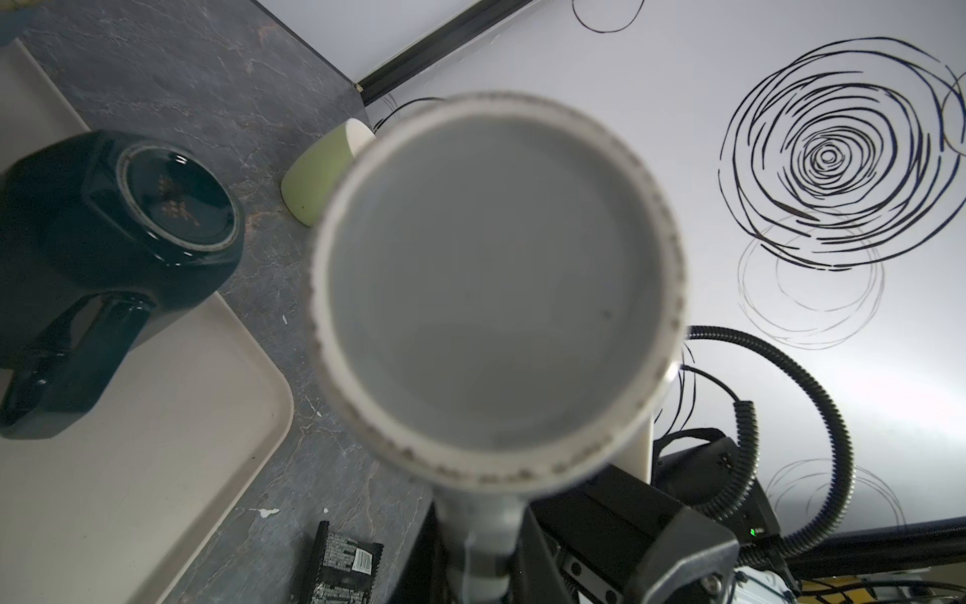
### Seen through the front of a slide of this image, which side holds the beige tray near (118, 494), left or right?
Left.

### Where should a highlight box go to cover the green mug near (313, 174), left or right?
Left.

